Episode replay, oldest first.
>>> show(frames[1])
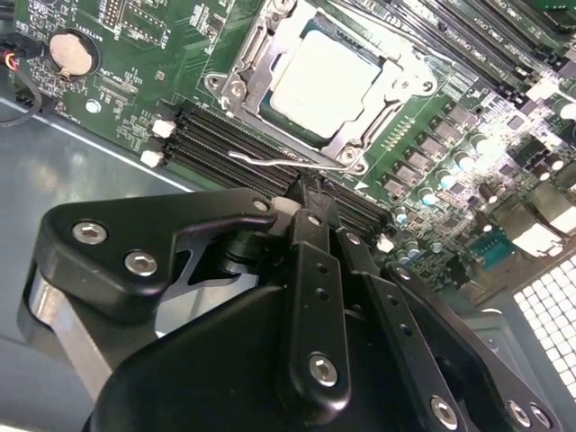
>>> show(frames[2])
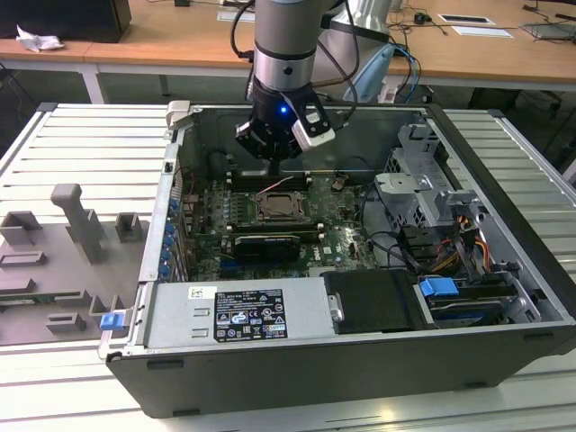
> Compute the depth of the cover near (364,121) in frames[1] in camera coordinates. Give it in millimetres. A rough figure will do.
186 millimeters
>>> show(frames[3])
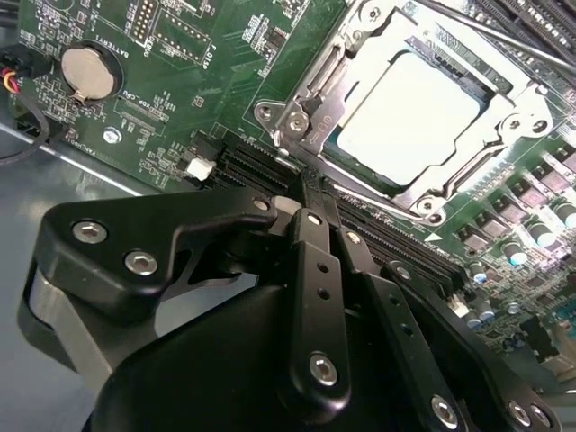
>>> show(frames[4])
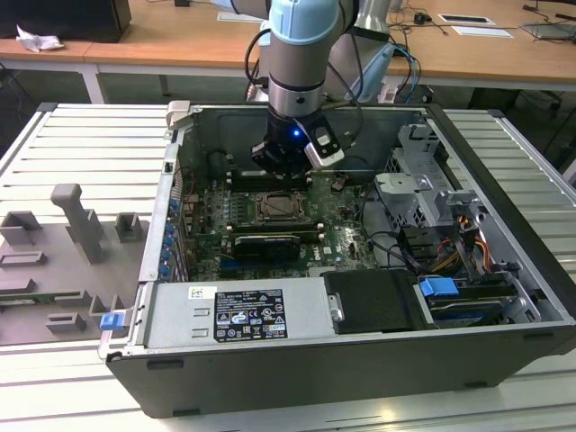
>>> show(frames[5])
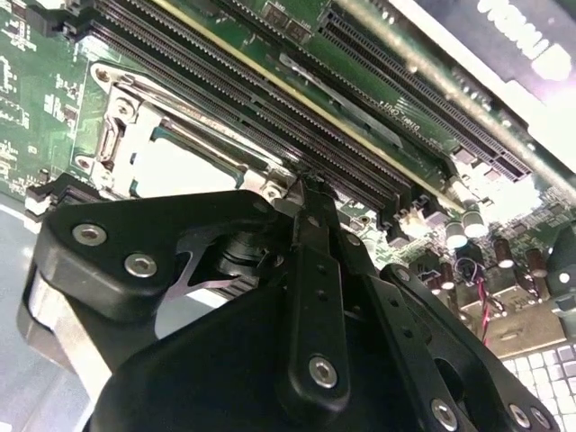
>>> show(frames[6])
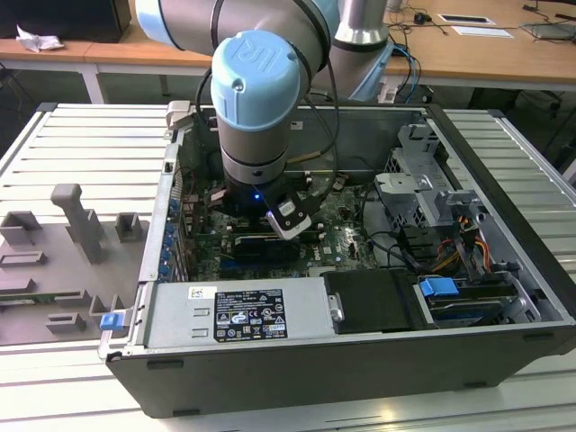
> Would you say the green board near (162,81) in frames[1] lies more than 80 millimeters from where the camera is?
yes
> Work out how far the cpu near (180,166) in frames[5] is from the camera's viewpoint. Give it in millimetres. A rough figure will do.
155 millimeters
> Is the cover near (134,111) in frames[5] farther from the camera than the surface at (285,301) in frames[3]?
yes
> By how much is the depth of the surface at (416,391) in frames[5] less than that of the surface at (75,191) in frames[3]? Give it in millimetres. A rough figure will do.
86 millimeters
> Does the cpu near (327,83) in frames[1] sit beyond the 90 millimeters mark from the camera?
yes
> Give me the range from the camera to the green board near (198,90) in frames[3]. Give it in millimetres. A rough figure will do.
143 millimeters
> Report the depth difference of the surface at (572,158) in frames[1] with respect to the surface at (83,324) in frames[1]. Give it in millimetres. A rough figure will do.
135 millimeters
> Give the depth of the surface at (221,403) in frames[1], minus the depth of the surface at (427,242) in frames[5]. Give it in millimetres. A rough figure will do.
-115 millimeters
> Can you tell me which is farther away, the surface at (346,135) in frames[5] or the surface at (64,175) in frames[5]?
the surface at (64,175) in frames[5]
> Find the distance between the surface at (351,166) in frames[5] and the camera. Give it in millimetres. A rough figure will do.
144 millimeters
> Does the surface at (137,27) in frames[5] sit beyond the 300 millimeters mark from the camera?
no
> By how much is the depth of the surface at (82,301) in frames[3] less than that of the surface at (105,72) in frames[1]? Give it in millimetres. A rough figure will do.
116 millimeters
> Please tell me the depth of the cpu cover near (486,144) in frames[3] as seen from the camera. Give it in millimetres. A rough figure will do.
144 millimeters
